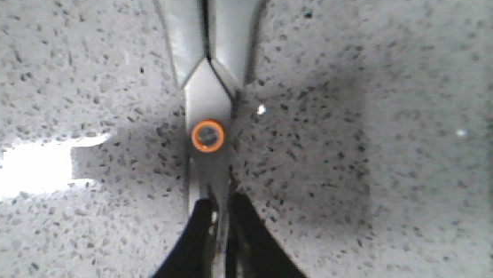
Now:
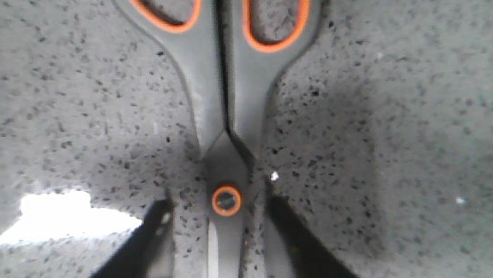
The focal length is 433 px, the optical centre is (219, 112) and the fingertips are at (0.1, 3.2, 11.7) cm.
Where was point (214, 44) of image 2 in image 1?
out of view
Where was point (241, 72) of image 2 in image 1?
out of view
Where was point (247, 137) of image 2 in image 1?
[230, 65]
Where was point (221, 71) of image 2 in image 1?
out of view
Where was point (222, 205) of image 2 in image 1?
[203, 141]
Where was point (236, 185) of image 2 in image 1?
[218, 119]
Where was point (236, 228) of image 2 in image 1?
[218, 165]
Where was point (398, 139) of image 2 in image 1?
[399, 66]
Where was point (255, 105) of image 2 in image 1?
[240, 28]
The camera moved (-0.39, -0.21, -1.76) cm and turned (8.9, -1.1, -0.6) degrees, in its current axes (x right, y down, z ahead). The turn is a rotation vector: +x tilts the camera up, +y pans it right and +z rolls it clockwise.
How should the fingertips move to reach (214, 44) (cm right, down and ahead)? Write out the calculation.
Same point in image 1: out of view, so can't triangulate
Depth by eye: about 15.4 cm
Right of the camera = (x - centre x) * depth / focal length = (214 - 219) * 15.4 / 433 = -0.2 cm
Down from the camera = (y - centre y) * depth / focal length = (44 - 112) * 15.4 / 433 = -2.4 cm
From the fingertips = (right, down, depth) - fingertips = (-0.2, -2.4, 15.4) - (0.1, 3.2, 11.7) = (-0.3, -5.6, 3.7) cm
Is that point where the fingertips would close? no
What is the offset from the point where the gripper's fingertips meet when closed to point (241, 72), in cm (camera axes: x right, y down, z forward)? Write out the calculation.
Same point in image 1: out of view, so can't triangulate
Depth by eye: about 15.6 cm
Right of the camera = (x - centre x) * depth / focal length = (241 - 219) * 15.6 / 433 = 0.8 cm
Down from the camera = (y - centre y) * depth / focal length = (72 - 112) * 15.6 / 433 = -1.4 cm
From the fingertips = (right, down, depth) - fingertips = (0.8, -1.4, 15.6) - (0.1, 3.2, 11.7) = (0.7, -4.6, 3.9) cm
Is that point where the fingertips would close? no
